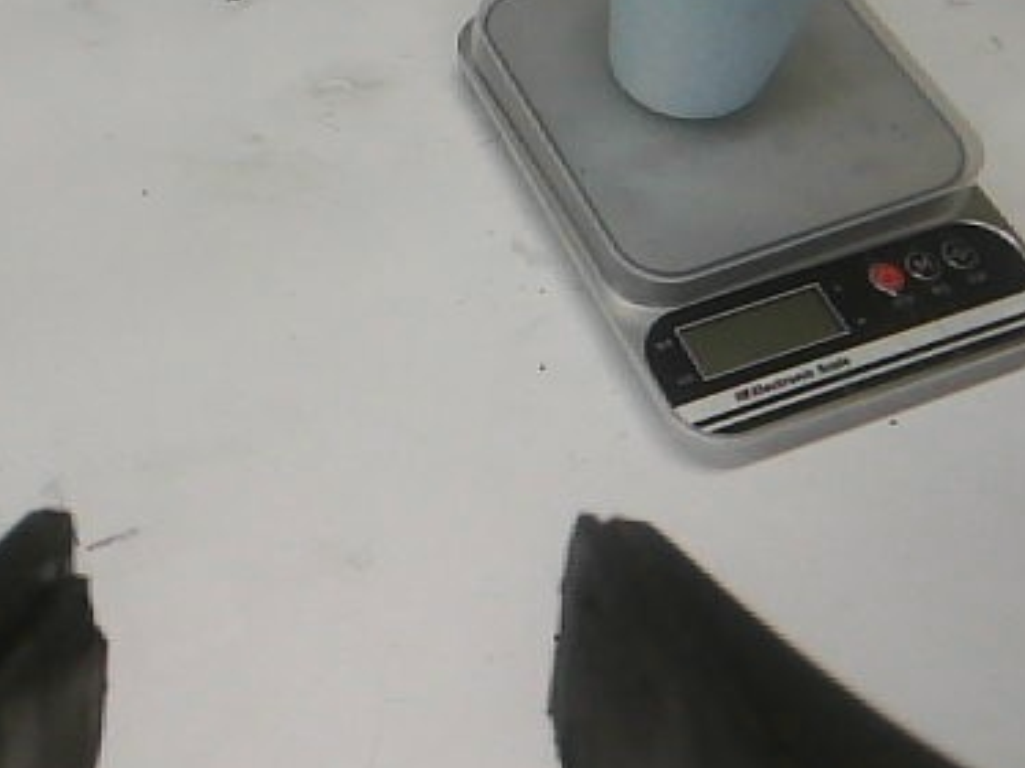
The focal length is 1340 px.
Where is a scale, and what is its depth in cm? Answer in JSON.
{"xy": [798, 264], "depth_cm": 45.8}
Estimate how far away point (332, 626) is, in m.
0.41
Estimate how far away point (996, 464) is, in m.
0.44
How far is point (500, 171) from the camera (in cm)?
51.2
